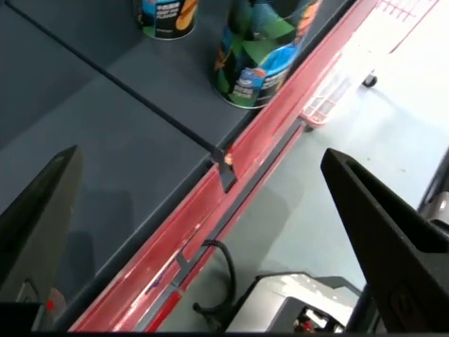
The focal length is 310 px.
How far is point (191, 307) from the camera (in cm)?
105.1
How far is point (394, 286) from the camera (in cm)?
8.8
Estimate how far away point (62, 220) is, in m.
0.105
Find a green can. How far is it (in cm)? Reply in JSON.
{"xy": [270, 20], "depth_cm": 22.2}
